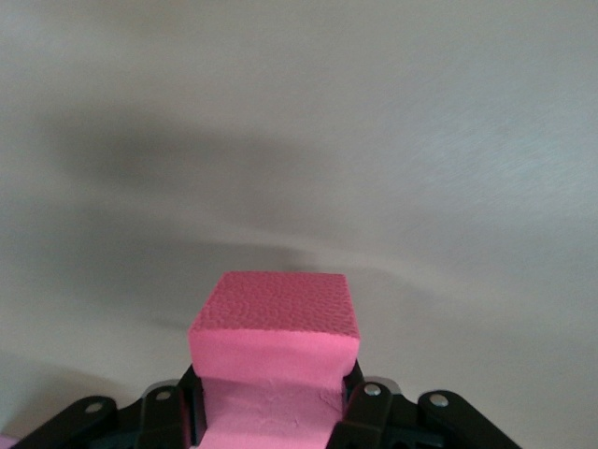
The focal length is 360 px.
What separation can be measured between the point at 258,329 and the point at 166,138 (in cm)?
14.8

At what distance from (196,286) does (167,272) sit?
0.021 metres

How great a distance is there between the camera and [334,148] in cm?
21.3

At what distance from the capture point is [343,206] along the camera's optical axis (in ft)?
0.717

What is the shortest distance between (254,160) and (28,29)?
0.157 meters

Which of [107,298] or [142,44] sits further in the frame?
[107,298]

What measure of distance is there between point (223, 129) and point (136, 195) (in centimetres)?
7.1

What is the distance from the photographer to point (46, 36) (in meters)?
0.216

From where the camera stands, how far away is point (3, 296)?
0.253 m

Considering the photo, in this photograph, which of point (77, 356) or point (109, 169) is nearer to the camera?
point (109, 169)

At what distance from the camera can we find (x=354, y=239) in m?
0.222

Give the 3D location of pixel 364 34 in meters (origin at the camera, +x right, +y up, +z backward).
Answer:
(0.035, 0.107, -0.200)

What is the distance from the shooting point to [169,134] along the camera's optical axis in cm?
22.0

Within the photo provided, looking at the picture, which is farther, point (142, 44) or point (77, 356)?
point (77, 356)

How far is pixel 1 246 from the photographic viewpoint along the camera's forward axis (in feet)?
0.806

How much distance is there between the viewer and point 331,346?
12.4 centimetres

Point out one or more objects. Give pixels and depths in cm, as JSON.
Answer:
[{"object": "red block", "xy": [275, 330], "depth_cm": 12.3}]

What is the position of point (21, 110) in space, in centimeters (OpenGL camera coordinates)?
(-17.7, 7.3, -22.6)
